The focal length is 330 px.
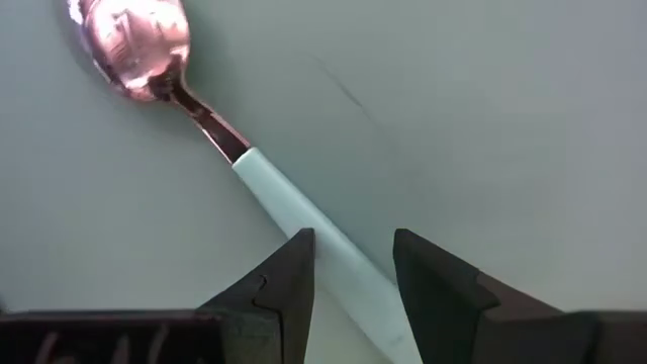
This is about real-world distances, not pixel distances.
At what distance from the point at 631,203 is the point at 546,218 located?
0.029m

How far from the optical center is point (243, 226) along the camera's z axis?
0.389 ft

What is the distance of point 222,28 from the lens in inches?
4.06

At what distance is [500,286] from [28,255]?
0.160 meters

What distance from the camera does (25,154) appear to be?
114mm

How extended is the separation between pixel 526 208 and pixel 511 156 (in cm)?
2.0

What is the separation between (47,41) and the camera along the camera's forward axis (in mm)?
105

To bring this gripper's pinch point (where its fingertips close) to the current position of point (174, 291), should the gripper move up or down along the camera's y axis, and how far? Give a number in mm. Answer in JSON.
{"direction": "down", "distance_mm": 22}

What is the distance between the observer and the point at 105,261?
0.123 meters

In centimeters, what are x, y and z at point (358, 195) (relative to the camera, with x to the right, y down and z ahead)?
(1.1, 0.4, 11.5)

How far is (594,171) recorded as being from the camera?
11.0cm

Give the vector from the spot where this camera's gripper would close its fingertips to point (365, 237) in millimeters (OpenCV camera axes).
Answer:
(4, 0, 9)

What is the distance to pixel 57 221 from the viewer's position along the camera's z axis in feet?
0.393

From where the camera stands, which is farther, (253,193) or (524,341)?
(253,193)

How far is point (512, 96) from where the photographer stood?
0.106 m

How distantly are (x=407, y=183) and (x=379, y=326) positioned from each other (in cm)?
5.2

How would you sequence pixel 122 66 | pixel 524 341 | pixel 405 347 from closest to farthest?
pixel 524 341, pixel 122 66, pixel 405 347

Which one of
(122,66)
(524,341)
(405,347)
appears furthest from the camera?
(405,347)

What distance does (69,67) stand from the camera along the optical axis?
0.107 metres

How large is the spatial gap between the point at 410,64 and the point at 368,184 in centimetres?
4.2

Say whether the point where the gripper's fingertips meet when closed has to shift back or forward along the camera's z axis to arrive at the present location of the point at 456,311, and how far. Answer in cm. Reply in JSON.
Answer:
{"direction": "back", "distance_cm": 4.4}

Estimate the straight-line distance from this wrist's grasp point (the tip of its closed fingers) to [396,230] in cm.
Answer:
1.5

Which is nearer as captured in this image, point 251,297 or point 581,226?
point 251,297

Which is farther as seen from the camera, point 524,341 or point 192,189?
point 192,189

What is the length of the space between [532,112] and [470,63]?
0.027 meters

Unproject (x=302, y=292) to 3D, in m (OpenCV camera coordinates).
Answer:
(-0.006, 0.025, 0.077)

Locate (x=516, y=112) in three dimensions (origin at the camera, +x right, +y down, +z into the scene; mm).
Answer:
(62, -24, 107)
